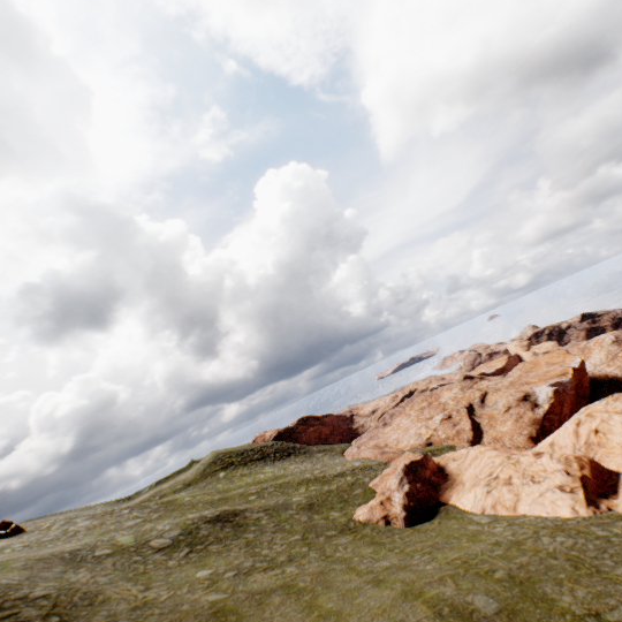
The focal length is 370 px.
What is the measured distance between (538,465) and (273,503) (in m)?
21.5

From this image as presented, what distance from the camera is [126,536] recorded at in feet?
85.7

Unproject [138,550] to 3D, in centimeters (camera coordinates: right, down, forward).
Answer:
(-1073, 1509, 2353)

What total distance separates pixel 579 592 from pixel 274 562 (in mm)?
15107

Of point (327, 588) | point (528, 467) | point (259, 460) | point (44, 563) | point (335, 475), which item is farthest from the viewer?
point (259, 460)

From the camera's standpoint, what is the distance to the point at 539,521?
790 inches

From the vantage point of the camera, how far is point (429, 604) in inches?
513

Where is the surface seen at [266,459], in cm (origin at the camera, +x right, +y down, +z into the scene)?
(-702, 2419, 5984)

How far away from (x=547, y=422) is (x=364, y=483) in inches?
877

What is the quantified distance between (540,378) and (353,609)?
50737mm

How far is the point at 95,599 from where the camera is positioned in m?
17.5

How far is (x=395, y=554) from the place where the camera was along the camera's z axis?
19.7 meters

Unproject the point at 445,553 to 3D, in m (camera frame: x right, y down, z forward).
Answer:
(6.60, 11.96, 17.87)

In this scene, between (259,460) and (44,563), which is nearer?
(44,563)

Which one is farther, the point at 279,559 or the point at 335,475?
the point at 335,475

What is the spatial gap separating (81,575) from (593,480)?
29.0m

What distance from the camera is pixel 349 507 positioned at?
30399 mm

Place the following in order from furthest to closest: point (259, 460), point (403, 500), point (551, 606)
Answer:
point (259, 460)
point (403, 500)
point (551, 606)

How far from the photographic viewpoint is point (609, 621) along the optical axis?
36.6ft

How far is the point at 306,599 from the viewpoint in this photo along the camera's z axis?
1594cm

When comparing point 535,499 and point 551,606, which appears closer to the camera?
point 551,606

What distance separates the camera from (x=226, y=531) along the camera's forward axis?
1045 inches

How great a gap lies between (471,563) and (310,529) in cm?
1363
